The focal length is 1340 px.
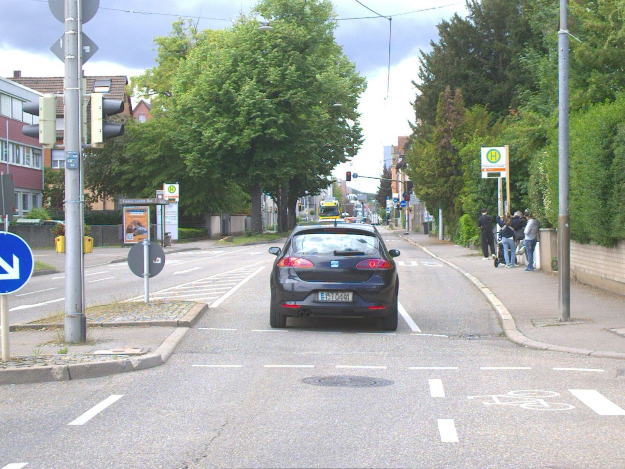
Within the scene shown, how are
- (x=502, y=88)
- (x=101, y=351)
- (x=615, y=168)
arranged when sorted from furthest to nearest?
(x=502, y=88) > (x=615, y=168) > (x=101, y=351)

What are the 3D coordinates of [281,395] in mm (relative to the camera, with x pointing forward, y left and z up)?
(11495, 267, -1375)

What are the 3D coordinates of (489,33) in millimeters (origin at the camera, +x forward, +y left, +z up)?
(75174, -9959, 11234)

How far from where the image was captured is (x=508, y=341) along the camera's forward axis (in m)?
17.3

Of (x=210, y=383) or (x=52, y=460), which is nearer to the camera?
(x=52, y=460)

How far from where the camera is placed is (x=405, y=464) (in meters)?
8.36

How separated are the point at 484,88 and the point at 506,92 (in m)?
1.22

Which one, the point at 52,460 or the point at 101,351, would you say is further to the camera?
the point at 101,351

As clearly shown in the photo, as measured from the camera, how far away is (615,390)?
1204 cm

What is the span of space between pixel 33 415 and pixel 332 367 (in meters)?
4.04

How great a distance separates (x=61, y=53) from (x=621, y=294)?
1258cm

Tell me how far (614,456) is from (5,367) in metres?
6.17

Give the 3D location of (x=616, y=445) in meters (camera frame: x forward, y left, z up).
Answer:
(9.05, -2.06, -1.42)

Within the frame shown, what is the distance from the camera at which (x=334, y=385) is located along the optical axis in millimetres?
12180

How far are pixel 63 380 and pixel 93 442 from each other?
3005 mm

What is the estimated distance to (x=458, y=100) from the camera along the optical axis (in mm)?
66124

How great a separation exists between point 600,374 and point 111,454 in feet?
20.1

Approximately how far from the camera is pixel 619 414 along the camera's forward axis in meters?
10.5

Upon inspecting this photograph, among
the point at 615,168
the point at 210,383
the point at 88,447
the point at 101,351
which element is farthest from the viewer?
the point at 615,168

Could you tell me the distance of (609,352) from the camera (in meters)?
15.0

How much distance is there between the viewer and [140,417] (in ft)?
33.5

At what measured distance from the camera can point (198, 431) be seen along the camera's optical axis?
9637 millimetres

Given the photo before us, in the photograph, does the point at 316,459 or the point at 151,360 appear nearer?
the point at 316,459
